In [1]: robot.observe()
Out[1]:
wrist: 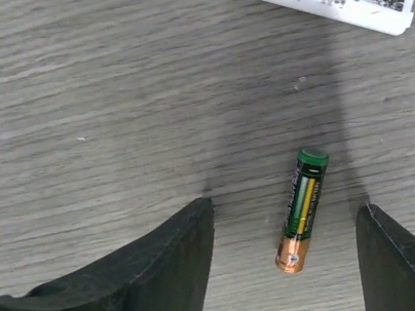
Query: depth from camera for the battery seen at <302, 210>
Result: 5.6 in
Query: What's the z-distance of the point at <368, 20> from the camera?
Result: 4.7 in
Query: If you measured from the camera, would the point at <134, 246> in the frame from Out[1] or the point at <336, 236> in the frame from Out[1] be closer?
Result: The point at <134, 246> in the frame from Out[1]
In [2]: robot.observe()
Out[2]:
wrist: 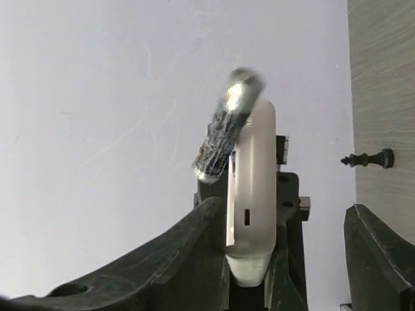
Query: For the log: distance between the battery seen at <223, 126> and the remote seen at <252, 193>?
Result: 1.0 in
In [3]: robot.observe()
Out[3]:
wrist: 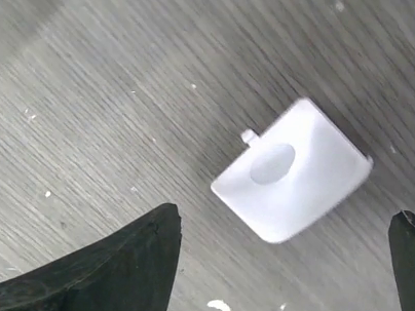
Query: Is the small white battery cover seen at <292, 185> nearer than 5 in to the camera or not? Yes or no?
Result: No
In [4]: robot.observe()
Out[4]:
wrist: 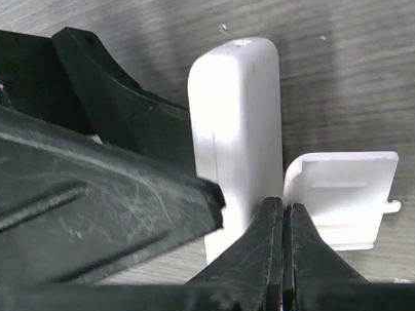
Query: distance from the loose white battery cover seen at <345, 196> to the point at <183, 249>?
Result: 5.2 in
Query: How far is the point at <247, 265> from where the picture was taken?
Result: 3.6 in
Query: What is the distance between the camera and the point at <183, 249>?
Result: 9.8 in
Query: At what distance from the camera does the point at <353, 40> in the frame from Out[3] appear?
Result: 5.0 in
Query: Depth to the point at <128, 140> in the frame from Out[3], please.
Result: 6.6 in
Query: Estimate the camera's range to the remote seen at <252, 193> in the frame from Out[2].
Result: 5.4 in
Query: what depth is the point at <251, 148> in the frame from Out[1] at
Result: 5.7 in
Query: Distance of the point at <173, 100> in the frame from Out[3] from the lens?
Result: 6.1 in
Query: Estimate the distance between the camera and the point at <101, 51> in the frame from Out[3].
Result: 6.1 in
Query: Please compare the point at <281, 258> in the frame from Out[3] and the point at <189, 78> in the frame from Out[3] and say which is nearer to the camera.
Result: The point at <189, 78> in the frame from Out[3]
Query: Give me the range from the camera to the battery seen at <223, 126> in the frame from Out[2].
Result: 5.8 in
